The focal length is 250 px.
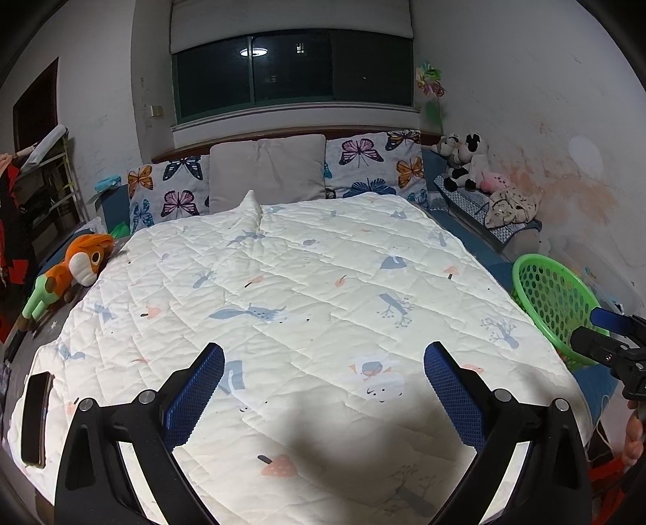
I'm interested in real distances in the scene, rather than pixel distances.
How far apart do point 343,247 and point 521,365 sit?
32.9 centimetres

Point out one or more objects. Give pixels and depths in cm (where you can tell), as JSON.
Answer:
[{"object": "dark phone", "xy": [36, 418]}, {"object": "white quilt", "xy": [306, 291], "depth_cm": 33.6}, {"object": "cluttered shelf", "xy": [44, 189]}, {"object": "orange plush toy", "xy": [76, 266]}]

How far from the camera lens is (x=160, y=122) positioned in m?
1.29

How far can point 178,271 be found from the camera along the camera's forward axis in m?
0.39

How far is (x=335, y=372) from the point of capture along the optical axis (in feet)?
0.77

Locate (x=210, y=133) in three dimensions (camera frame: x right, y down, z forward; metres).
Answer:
(-0.884, -1.121, 1.600)

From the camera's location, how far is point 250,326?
0.946 ft

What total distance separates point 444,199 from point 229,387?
146.5cm

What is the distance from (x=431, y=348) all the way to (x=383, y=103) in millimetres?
2198

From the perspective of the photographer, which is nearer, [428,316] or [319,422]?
[319,422]

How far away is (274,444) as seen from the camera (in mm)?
175

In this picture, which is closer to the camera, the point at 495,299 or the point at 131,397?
the point at 131,397

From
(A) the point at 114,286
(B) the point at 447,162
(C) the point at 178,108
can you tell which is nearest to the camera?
(A) the point at 114,286

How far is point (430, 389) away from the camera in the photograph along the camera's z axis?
0.688 feet

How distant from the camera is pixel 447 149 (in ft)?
3.88

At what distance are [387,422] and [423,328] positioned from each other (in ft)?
0.41

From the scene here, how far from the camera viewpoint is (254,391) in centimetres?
21.8

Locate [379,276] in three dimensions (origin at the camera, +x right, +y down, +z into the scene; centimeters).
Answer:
(8.3, 0.3, 35.4)
